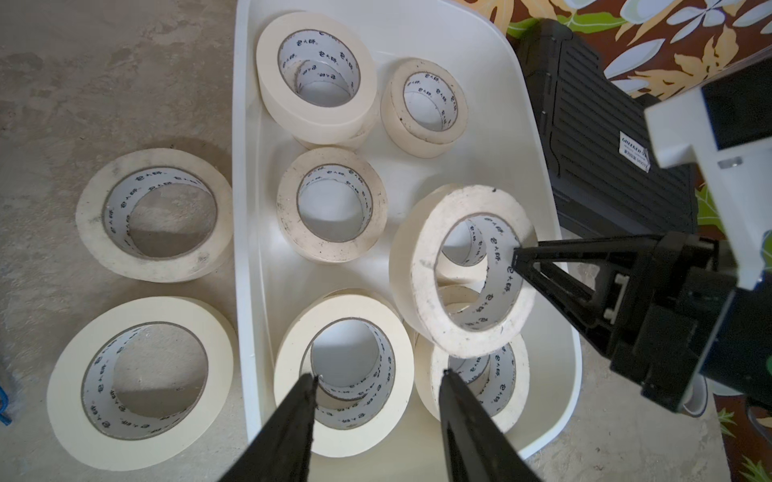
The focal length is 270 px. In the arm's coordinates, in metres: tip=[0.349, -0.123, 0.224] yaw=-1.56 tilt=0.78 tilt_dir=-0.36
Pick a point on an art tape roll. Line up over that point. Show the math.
Art tape roll: at (113, 439)
Where the gripper would land: (317, 336)
Offset right in the image ≈ -0.147 m
Offset up in the image ≈ -0.060 m
Image right, in the arm's axes = (cos(yaw), sin(yaw)) = (cos(-1.56), sin(-1.56)) = (0.011, -1.000)
Image up, in the arm's axes = (-sin(yaw), cos(yaw)) = (1.000, 0.011)
Move = offset right × image right + offset up × image up = -0.147 × (0.011, -1.000) + (-0.060) × (1.000, 0.011) = (-0.062, 0.146) m
Target = tip + move = (0.349, -0.123) + (-0.062, 0.146) = (0.287, 0.023) m
Length of the move = √((-0.062)² + 0.146²) = 0.159 m
Lined up before moving (within 0.02 m)? 0.159 ≥ 0.02, so no
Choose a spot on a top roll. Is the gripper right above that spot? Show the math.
Top roll: at (309, 54)
Where the gripper would land: (317, 336)
Offset right in the image ≈ -0.029 m
Offset up in the image ≈ 0.278 m
Image right, in the arm's axes = (cos(yaw), sin(yaw)) = (cos(-1.56), sin(-1.56)) = (0.011, -1.000)
Image up, in the arm's axes = (-sin(yaw), cos(yaw)) = (1.000, 0.011)
Move = offset right × image right + offset up × image up = -0.029 × (0.011, -1.000) + 0.278 × (1.000, 0.011) = (0.278, 0.032) m
Target = tip + move = (0.349, -0.123) + (0.278, 0.032) = (0.627, -0.091) m
Length of the move = √(0.278² + 0.032²) = 0.280 m
Lined up (within 0.02 m)? 0.280 ≥ 0.02, so no
